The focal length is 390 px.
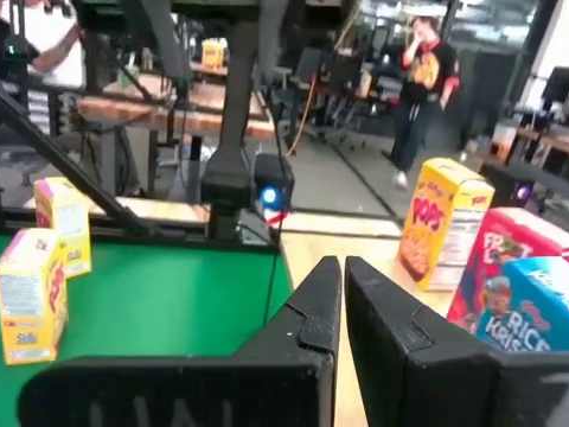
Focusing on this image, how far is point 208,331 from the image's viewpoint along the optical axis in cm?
50.7

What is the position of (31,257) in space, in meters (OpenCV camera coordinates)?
(-0.243, 0.043, 0.389)

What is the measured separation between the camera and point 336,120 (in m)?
4.626

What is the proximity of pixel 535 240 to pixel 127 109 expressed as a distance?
1.721 m

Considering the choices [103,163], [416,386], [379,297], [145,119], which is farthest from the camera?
[103,163]

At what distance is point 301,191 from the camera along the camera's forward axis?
3.371 meters

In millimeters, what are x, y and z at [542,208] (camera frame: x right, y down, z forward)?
(2413, -49, 3430)

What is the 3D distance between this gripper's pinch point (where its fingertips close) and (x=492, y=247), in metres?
0.240

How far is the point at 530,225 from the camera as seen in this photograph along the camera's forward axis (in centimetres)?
27.3

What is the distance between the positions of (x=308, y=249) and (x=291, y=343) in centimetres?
38.0

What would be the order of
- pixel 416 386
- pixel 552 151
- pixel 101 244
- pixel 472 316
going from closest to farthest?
pixel 416 386 < pixel 472 316 < pixel 101 244 < pixel 552 151

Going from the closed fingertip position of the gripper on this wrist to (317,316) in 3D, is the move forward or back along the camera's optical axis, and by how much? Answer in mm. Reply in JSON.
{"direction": "back", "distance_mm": 37}

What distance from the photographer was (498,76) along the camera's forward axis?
4.520m

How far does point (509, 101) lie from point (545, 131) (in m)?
1.547

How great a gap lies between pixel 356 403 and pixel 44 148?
22.14 inches

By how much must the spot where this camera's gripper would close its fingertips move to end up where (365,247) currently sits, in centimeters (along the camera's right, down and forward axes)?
(8.1, 2.4, 36.0)

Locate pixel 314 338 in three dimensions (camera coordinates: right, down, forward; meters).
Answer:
(0.005, 0.020, 0.063)

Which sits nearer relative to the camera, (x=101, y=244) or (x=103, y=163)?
(x=101, y=244)

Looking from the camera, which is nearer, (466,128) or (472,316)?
(472,316)

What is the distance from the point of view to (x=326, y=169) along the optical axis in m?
4.107

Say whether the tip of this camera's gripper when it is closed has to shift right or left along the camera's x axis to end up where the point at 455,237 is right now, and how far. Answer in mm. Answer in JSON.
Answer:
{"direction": "right", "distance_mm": 150}

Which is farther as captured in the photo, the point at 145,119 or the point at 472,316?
the point at 145,119

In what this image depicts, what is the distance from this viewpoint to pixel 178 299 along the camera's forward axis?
55.9 centimetres

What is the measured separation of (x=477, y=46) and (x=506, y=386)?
5.485 metres

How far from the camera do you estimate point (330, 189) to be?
3534 millimetres

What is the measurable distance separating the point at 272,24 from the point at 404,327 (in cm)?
21.0

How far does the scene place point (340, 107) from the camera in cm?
457.0
